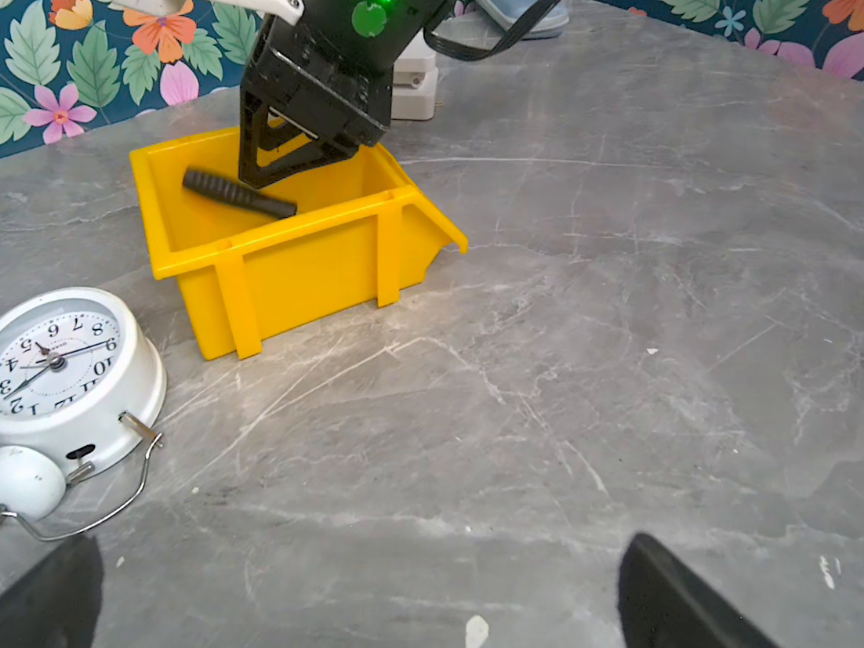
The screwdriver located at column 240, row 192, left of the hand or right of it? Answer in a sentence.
To grasp the screwdriver located at column 240, row 192, the jaws have to slide left.
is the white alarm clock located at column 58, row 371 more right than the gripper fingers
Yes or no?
no
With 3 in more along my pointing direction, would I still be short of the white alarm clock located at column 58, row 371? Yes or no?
yes
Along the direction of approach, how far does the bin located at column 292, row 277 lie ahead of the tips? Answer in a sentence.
The approach-axis offset between the TCP and the bin located at column 292, row 277 is 204 mm.
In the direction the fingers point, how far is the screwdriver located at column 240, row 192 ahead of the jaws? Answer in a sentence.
The gripper's remaining advance to be level with the screwdriver located at column 240, row 192 is 269 mm.
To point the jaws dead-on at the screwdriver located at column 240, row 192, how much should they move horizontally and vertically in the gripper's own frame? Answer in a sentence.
The sideways and vertical offset from the gripper's axis to the screwdriver located at column 240, row 192 is 81 mm left and 30 mm down.
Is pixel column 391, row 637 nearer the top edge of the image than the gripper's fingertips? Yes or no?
No.
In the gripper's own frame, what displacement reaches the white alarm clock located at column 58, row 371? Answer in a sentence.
In the end effector's own frame, reaching the white alarm clock located at column 58, row 371 takes a move of 151 mm left, 74 mm down and 150 mm forward.
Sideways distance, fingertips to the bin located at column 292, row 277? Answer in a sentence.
The off-center distance of the bin located at column 292, row 277 from the gripper centerline is 40 mm left.
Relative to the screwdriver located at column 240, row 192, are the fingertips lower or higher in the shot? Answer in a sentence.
In the shot, the fingertips appear lower than the screwdriver located at column 240, row 192.
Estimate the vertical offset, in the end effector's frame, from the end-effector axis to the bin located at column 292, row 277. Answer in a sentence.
The up/down move of the end effector in its own frame that lines it up with the bin located at column 292, row 277 is 55 mm down.
